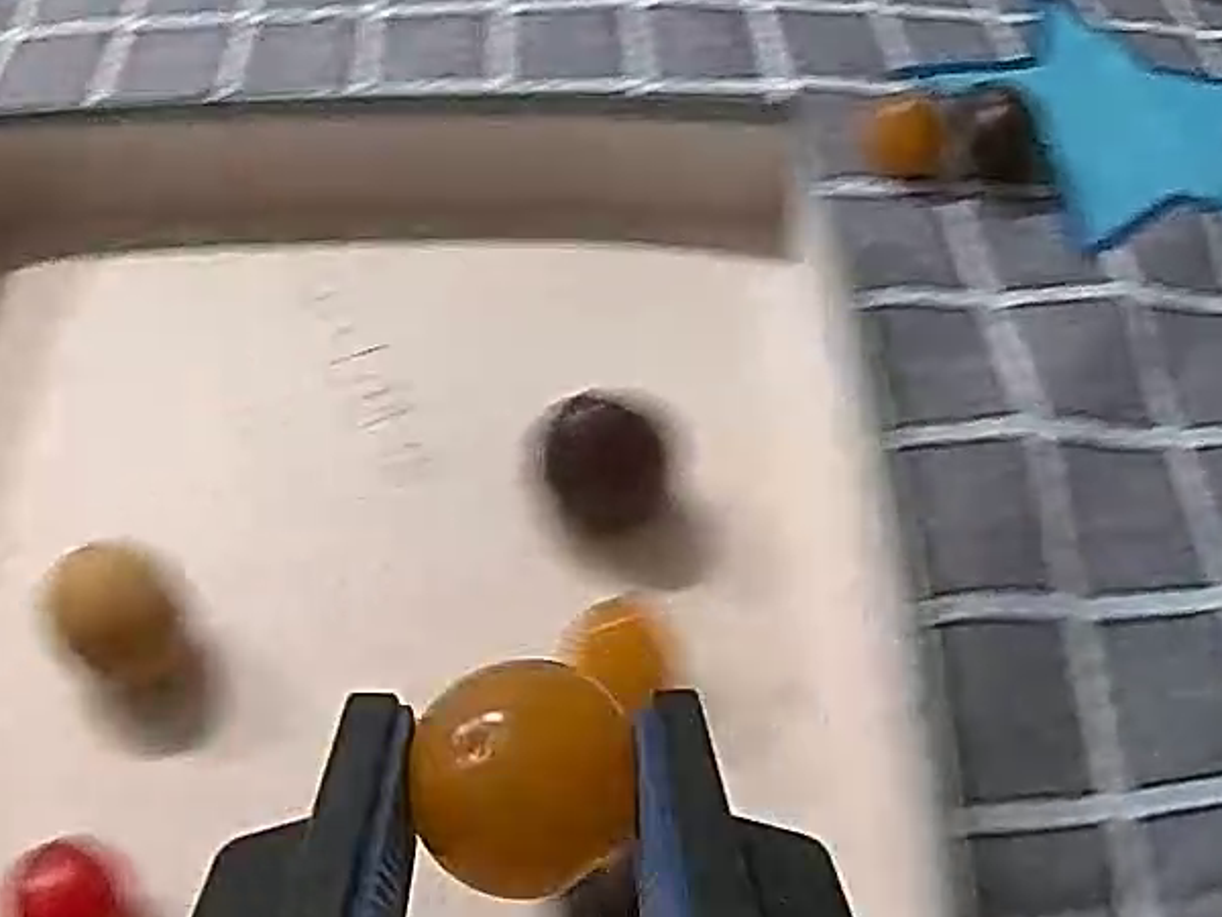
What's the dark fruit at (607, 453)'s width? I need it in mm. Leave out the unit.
25
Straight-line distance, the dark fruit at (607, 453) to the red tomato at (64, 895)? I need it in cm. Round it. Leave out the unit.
12
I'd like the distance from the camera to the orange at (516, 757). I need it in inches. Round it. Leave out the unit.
4
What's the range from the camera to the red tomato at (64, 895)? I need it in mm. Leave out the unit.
179
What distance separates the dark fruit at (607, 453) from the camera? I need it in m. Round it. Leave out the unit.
0.23
